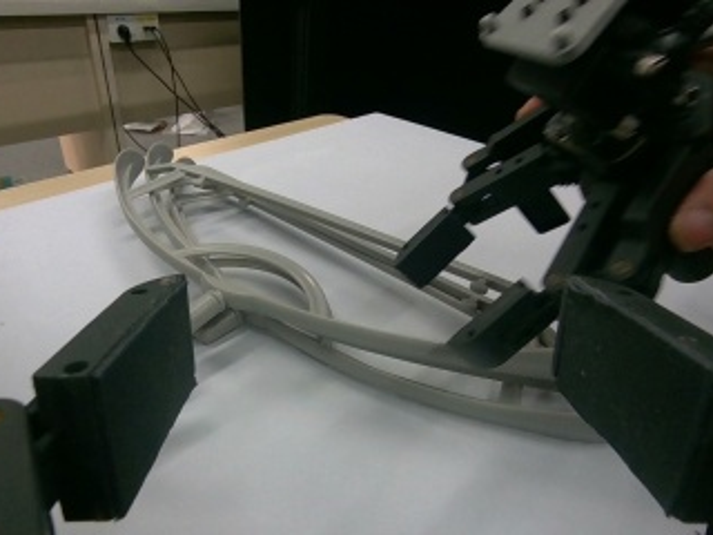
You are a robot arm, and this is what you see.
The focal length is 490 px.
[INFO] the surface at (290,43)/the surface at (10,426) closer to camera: surface at (10,426)
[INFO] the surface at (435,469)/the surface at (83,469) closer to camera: surface at (83,469)
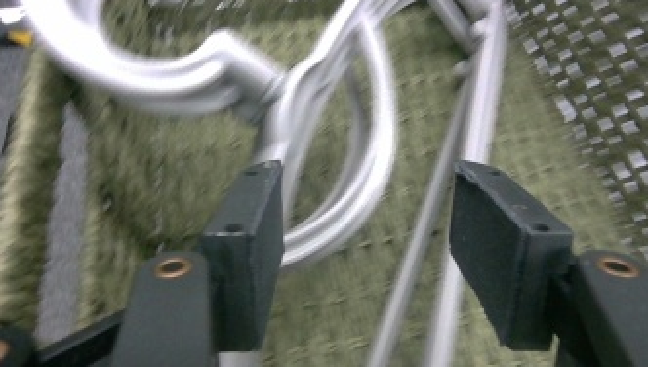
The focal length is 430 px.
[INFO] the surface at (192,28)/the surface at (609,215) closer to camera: surface at (609,215)
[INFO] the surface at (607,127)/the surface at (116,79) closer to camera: surface at (116,79)
